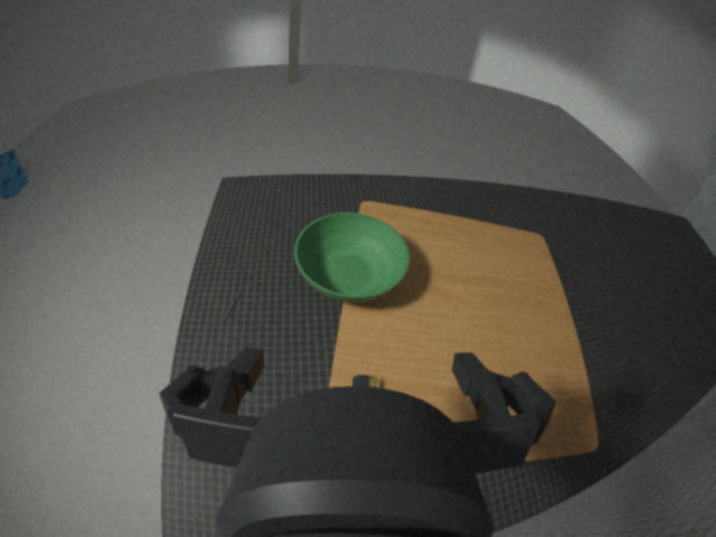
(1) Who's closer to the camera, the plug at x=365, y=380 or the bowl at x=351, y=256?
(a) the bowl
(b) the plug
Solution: b
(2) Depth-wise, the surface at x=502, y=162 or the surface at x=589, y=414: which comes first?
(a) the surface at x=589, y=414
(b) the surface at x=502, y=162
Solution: a
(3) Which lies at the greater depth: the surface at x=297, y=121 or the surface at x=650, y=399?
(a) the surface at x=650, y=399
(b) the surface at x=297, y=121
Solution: b
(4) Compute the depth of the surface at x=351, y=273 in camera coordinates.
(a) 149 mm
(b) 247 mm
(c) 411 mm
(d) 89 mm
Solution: c
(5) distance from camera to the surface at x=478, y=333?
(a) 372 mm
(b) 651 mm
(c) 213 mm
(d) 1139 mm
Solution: a
